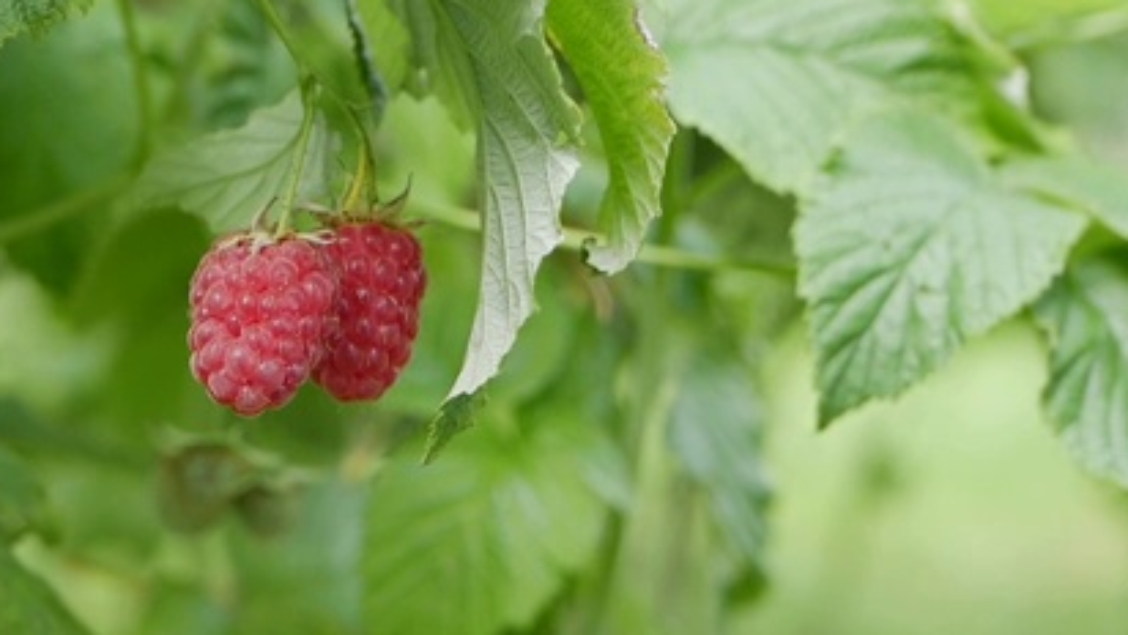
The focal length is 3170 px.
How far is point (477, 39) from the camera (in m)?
0.377
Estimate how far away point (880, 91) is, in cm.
48.8
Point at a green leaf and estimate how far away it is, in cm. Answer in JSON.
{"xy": [499, 102], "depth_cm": 37.5}
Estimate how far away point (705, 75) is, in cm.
48.1
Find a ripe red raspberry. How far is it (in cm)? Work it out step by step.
Location: (258, 318)
Edges: (236, 411), (283, 239)
Apparent size = sqrt((283 - 236)**2 + (411 - 239)**2) = 178 px
Real size ~ 2.1 cm
Distance from the camera = focal length * real size / apparent size = 3170 * 2.1 / 178 = 37.4 cm
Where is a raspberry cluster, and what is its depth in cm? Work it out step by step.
Location: (305, 313)
Edges: (190, 346), (425, 280)
Apparent size = sqrt((425 - 190)**2 + (346 - 280)**2) = 244 px
Real size ~ 2.9 cm
Distance from the camera = focal length * real size / apparent size = 3170 * 2.9 / 244 = 37.7 cm
